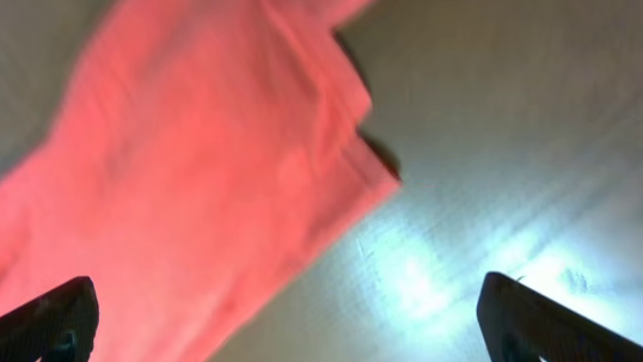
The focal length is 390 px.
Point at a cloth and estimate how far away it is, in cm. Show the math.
Pixel: (201, 173)
Edge pixels: (70, 85), (304, 267)
Span in pixels = sqrt((304 - 70)^2 + (267 - 85)^2) = 296 px
True span ≈ 19.4 cm
Distance from the camera = focal length * true span / span in pixels = 390 * 19.4 / 296 = 25.6 cm
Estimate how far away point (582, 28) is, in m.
0.18
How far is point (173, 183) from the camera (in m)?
0.26
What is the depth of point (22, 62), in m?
0.26
